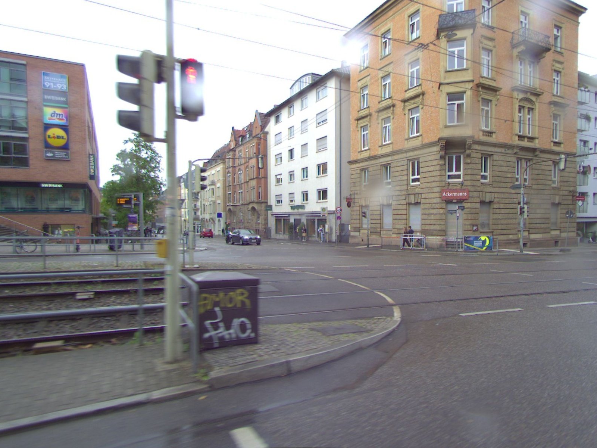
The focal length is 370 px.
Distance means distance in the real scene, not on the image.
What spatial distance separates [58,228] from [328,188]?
2576 centimetres

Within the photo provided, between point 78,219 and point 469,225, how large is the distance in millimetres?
37050

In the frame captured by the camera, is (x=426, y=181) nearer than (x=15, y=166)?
Yes

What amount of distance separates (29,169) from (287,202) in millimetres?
27854

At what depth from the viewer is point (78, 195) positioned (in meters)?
38.8

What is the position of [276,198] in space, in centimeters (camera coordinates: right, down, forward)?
(-312, -354, 5327)

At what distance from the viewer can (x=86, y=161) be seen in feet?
122

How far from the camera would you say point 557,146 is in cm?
3086

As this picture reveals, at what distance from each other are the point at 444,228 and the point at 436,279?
58.0ft

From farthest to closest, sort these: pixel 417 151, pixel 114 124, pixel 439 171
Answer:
pixel 417 151, pixel 439 171, pixel 114 124

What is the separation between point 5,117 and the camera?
3423cm

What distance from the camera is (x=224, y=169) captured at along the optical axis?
78.0 metres

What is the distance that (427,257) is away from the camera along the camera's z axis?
17.7 meters

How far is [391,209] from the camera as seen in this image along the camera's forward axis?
31.0 metres

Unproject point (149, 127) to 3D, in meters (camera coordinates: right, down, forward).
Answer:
(-1.54, -0.96, 3.83)

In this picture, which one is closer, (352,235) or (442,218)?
(442,218)

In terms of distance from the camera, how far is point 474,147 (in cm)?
2601

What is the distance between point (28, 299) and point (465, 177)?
84.0 feet

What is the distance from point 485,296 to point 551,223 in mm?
28978

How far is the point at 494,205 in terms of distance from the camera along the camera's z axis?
2726 centimetres

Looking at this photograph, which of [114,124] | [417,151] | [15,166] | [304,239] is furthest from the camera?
[304,239]

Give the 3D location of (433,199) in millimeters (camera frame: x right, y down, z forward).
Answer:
(9940, -1703, 26879)

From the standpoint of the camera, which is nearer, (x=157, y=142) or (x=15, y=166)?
(x=157, y=142)
